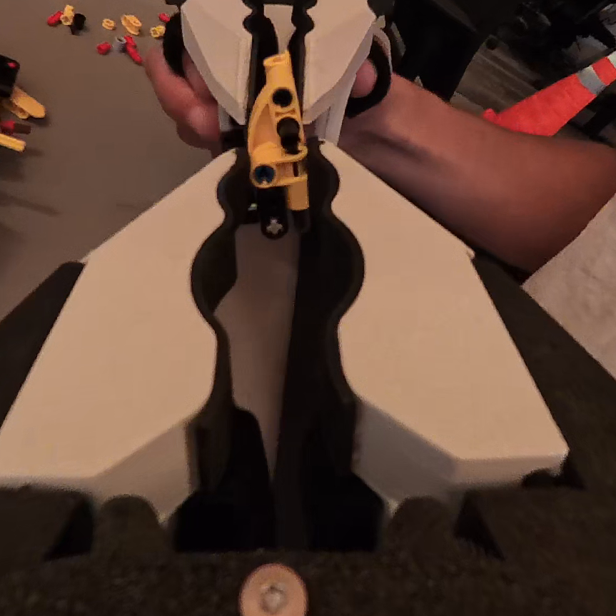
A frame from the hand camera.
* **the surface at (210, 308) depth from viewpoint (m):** 0.106
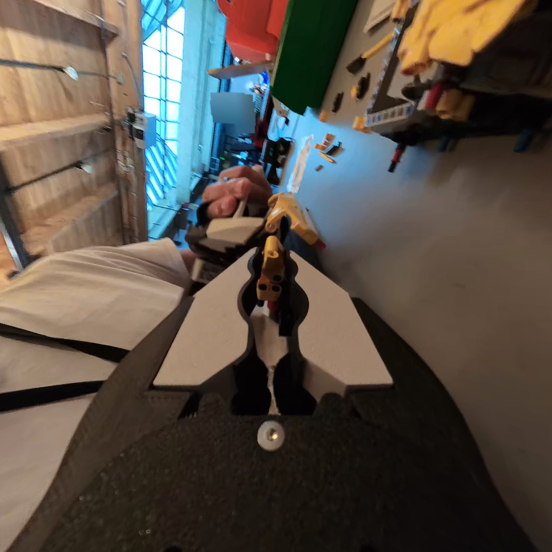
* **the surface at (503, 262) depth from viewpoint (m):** 0.105
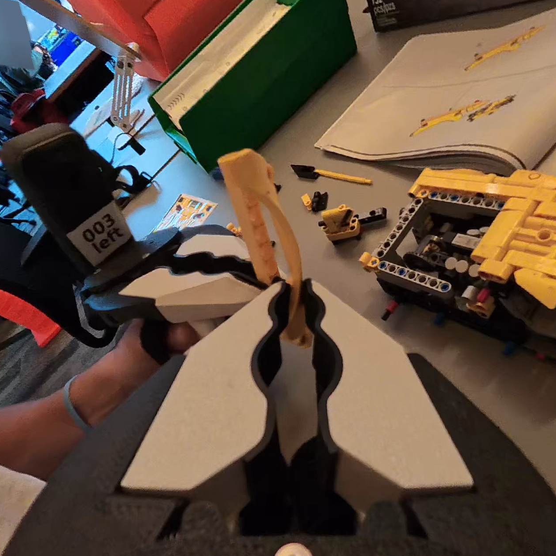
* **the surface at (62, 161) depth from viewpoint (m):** 0.227
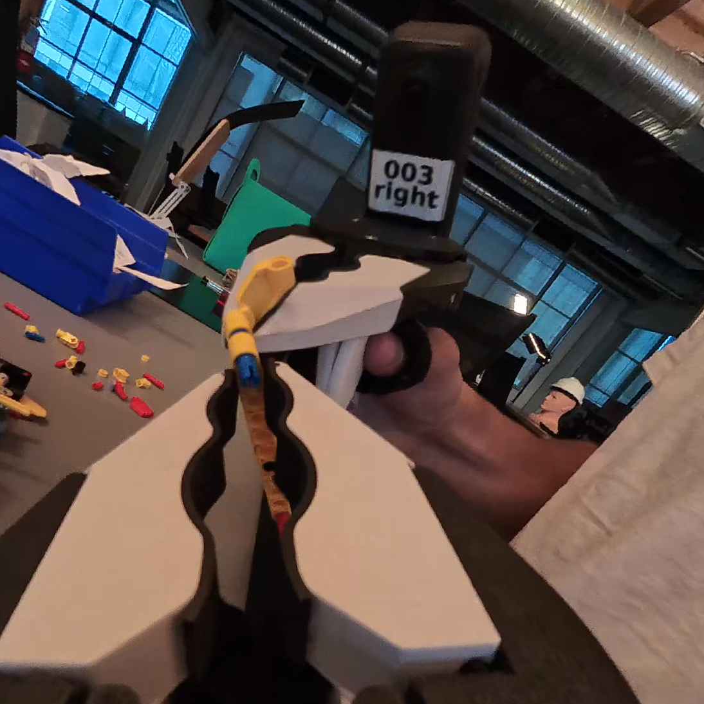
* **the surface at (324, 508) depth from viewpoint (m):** 0.084
